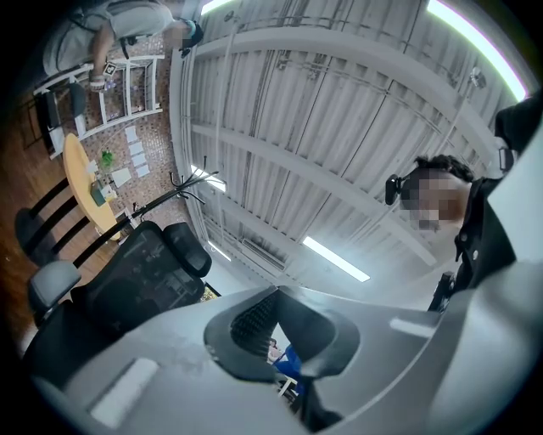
### Which lies at the greater depth: point column 393, row 247 or point column 239, row 207?
point column 239, row 207

### Which is closer to the camera if you compare point column 303, row 282 and point column 183, row 130?
point column 183, row 130

### distance from point column 344, row 163 to point column 303, row 282 (m)?
3.37

### depth from camera for point column 348, row 210
In m, please.
1.84

### the depth at point column 344, row 163 (m)?
1.52

